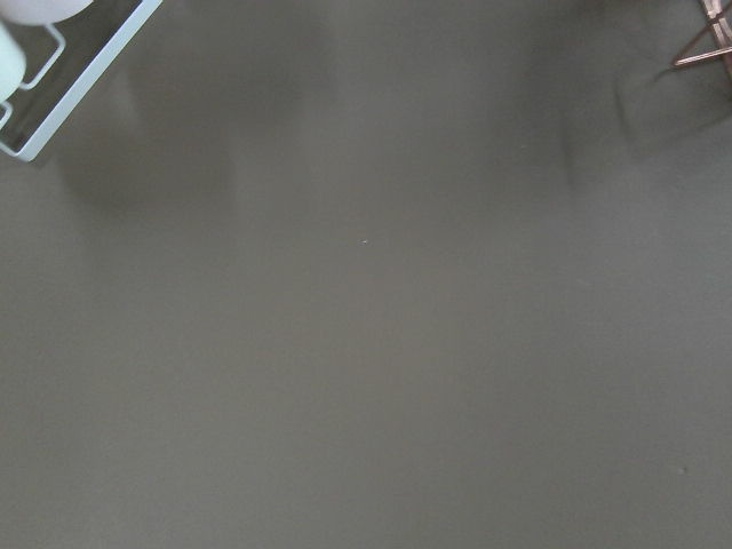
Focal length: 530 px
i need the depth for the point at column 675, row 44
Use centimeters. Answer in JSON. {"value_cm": 38.6}
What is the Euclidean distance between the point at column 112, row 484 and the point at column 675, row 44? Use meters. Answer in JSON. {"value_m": 0.497}
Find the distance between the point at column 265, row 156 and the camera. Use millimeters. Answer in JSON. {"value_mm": 374}
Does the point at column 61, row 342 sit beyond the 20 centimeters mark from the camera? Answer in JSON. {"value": true}
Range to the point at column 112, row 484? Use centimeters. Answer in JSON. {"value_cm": 34.6}
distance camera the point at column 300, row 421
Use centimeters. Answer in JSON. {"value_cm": 35.1}
